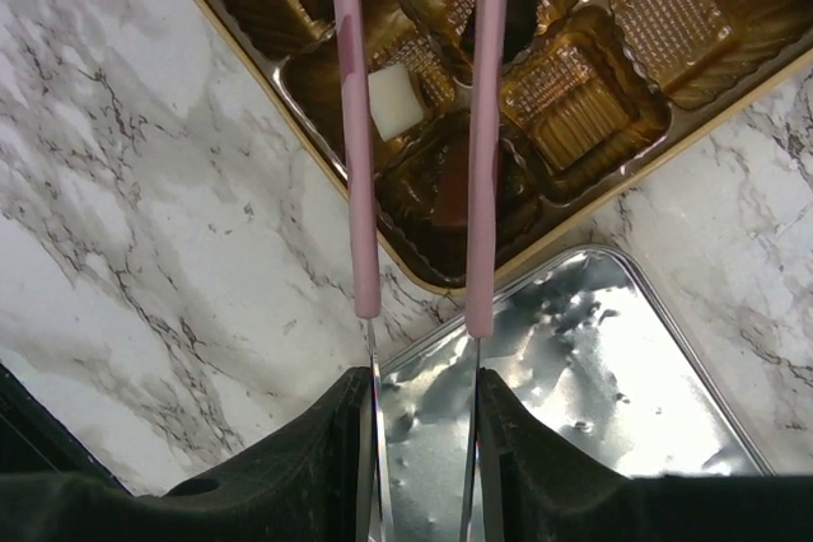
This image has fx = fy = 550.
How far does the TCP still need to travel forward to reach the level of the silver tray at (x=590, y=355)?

5.1 cm more.

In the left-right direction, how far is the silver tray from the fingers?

It's 6.6 cm right.

